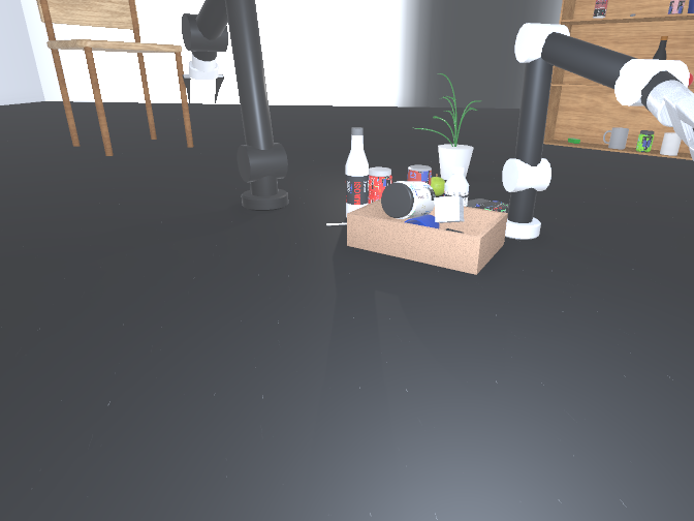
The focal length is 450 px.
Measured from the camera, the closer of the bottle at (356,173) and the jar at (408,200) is the jar.
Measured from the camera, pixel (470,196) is 142.2 cm away.
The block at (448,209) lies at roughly 97.0 cm from the camera.
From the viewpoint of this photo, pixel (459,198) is 96.1 cm away.
